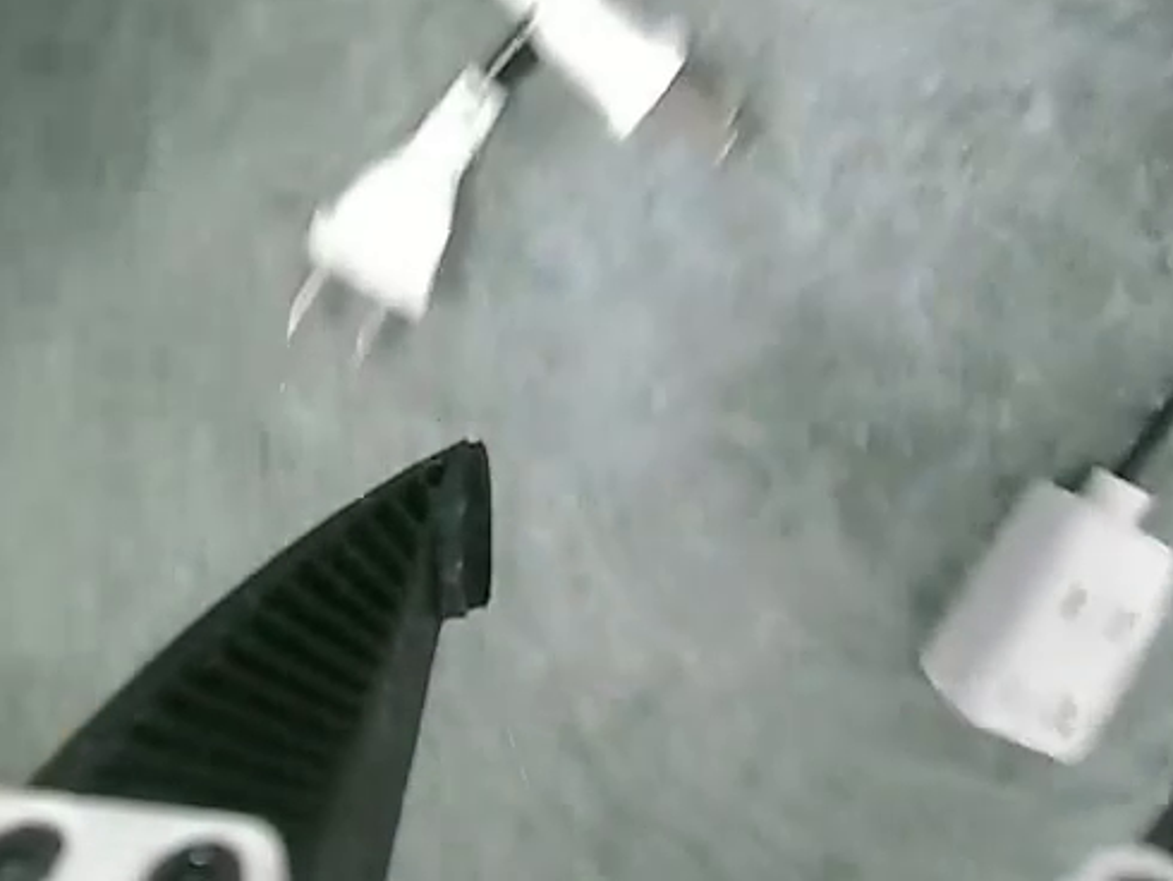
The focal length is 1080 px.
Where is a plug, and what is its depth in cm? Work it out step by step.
Position in the image: (1037, 652)
Opposite edges: (989, 731), (1135, 486)
Size in the image = √((1135 - 989)² + (731 - 486)²) = 285 px
Actual size ≈ 5.8 cm
Distance = focal length × actual size / size in the image = 1080 × 5.8 / 285 = 22.0 cm
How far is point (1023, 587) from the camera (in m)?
0.220
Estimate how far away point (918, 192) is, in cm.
20.8
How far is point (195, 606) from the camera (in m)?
0.224
